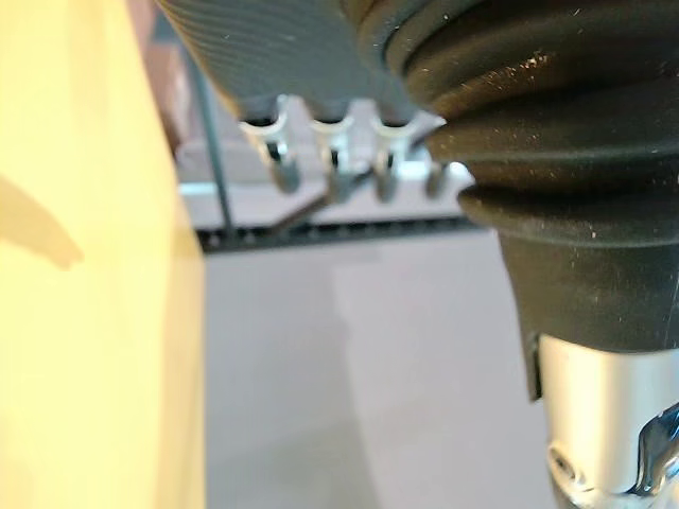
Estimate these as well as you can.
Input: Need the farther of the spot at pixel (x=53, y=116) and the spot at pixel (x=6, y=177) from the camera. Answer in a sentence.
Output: Comparing how far the spot at pixel (x=53, y=116) and the spot at pixel (x=6, y=177) are from the camera, the farther is the spot at pixel (x=53, y=116).
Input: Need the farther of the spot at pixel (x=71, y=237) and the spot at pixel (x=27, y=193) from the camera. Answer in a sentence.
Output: Comparing how far the spot at pixel (x=71, y=237) and the spot at pixel (x=27, y=193) are from the camera, the farther is the spot at pixel (x=71, y=237).
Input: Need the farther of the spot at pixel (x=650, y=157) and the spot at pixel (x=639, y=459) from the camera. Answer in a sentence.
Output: Comparing how far the spot at pixel (x=650, y=157) and the spot at pixel (x=639, y=459) are from the camera, the farther is the spot at pixel (x=639, y=459).
